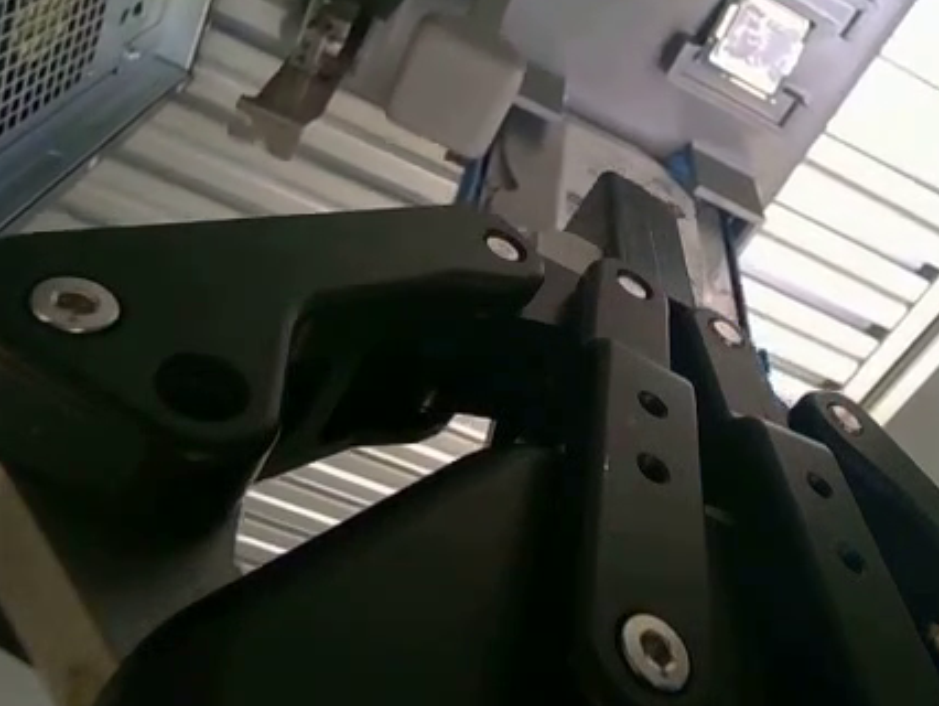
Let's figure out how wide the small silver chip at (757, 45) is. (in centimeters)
3.5 cm
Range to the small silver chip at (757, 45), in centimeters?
34.0 cm
